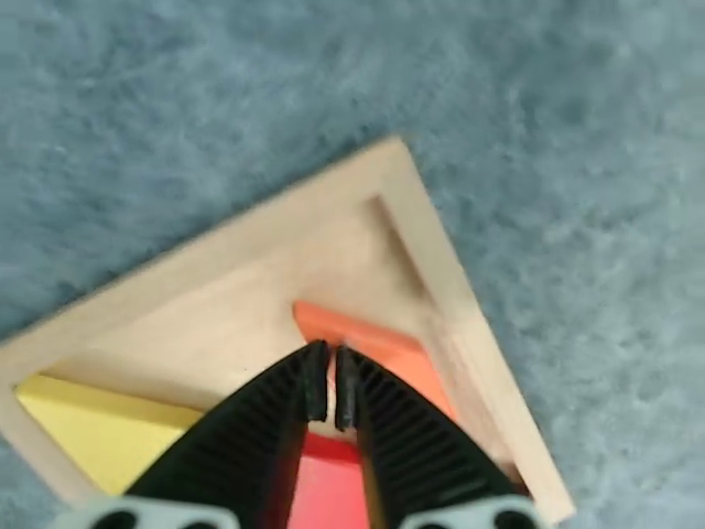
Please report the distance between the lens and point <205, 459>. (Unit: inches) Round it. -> Its depth is about 3 inches.
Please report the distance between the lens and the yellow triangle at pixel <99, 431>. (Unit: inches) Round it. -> Its depth is about 5 inches.
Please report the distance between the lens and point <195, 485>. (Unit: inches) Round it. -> Its depth is about 3 inches.
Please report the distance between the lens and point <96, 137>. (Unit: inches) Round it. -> Its depth is about 4 inches.
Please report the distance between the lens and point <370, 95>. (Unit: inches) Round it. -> Its depth is about 4 inches.
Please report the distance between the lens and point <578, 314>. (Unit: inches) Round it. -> Its depth is about 5 inches.
